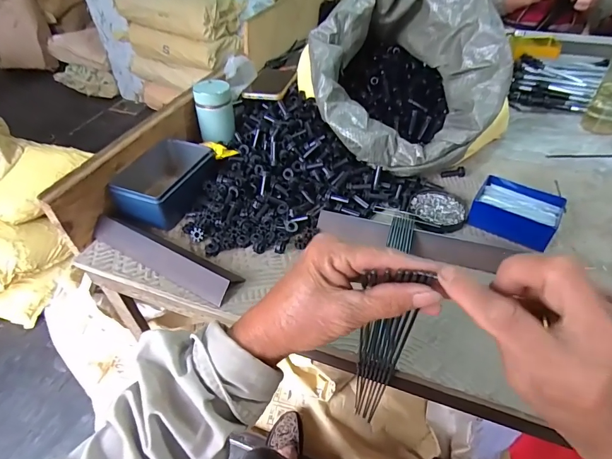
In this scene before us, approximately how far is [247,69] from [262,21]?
0.489ft

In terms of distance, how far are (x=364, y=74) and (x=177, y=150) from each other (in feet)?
1.24

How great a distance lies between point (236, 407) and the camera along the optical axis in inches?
9.09

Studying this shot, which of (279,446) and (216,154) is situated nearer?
(216,154)

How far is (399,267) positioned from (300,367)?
917mm

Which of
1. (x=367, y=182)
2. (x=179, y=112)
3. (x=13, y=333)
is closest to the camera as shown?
(x=367, y=182)

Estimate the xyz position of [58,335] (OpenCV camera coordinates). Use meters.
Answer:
(-0.515, 0.222, 0.791)

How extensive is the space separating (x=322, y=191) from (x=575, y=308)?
0.44m

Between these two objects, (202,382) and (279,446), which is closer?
(202,382)

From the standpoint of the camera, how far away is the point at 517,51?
3.294ft

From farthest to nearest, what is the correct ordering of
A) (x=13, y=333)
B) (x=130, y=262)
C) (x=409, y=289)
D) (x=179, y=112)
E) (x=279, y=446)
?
(x=13, y=333), (x=279, y=446), (x=179, y=112), (x=130, y=262), (x=409, y=289)

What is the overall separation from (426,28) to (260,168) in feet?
1.25

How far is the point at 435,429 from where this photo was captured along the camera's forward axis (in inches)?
40.78

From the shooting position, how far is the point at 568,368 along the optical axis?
166mm

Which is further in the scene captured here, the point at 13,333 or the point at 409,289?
the point at 13,333

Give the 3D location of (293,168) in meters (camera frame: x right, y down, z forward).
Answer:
(-0.020, -0.100, 0.615)

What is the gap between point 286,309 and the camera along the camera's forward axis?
0.756 ft

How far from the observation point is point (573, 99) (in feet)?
2.80

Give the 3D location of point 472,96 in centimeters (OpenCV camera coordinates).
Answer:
(25.6, -20.6, 58.5)

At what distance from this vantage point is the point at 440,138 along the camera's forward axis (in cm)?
59.6

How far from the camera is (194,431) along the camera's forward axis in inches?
8.81

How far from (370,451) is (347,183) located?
75.7 cm

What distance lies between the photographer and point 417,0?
65.7 centimetres
